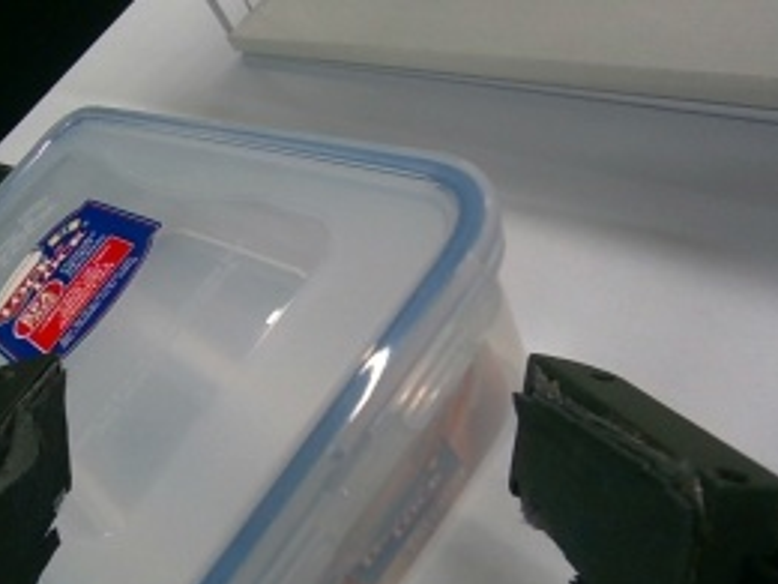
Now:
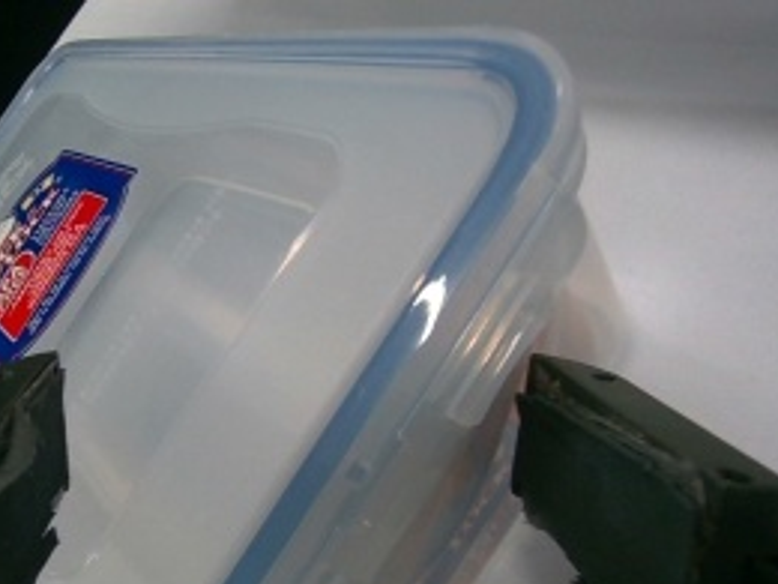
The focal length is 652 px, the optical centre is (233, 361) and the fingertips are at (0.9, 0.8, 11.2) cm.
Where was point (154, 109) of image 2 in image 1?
[173, 176]
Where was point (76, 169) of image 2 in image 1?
[102, 217]
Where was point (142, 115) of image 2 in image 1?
[161, 180]
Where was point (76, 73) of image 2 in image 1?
[94, 134]
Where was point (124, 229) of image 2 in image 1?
[149, 272]
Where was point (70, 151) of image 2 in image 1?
[96, 201]
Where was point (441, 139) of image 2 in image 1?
[404, 227]
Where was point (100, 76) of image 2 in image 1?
[118, 141]
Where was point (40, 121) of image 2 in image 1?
[62, 172]
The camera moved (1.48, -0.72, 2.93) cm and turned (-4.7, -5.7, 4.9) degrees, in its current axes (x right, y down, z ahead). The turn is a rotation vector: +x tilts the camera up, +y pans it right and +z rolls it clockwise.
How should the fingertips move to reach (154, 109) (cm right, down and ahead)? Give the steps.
Same point in image 1: (173, 176)
Lens distortion: small
Corrected for the turn = (173, 176) rotated by (4.7, 5.7, -4.9) degrees = (219, 121)
Parallax in x = 219 - 154 = 65 px
Pixels from centre = 219 - 233 = -14 px
Depth = (focal length × move right - pixels from centre × move ahead) / parallax = (652 × 1.48 - (-14) × 2.93) / 65 = (964.96 - (-41.02)) / 65 = 1005.98 / 65 = 15.5 cm
Right of the camera = (x - centre x) × depth / focal length = (154 - 233) × 15.5 / 652 = -1.9 cm
Down from the camera = (y - centre y) × depth / focal length = (109 - 361) × 15.5 / 652 = -6.0 cm
From the fingertips = (right, down, depth) - fingertips = (-1.9, -6.0, 15.5) - (0.9, 0.8, 11.2) = (-2.8, -6.8, 4.3) cm
If I closed now, would that point be between the fingertips? no
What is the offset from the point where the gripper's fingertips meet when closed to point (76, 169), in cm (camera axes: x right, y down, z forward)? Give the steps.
Same point in image 1: (102, 217)
Lens distortion: small
Corrected for the turn = (102, 217) rotated by (4.7, 5.7, -4.9) degrees = (152, 172)
Parallax in x = 152 - 76 = 76 px
Pixels from centre = 152 - 233 = -81 px
Depth = (focal length × move right - pixels from centre × move ahead) / parallax = (652 × 1.48 - (-81) × 2.93) / 76 = (964.96 - (-237.33)) / 76 = 1202.29 / 76 = 15.8 cm
Right of the camera = (x - centre x) × depth / focal length = (76 - 233) × 15.8 / 652 = -3.8 cm
Down from the camera = (y - centre y) × depth / focal length = (169 - 361) × 15.8 / 652 = -4.7 cm
From the fingertips = (right, down, depth) - fingertips = (-3.8, -4.7, 15.8) - (0.9, 0.8, 11.2) = (-4.7, -5.5, 4.6) cm
If I closed now, would that point be between the fingertips? no
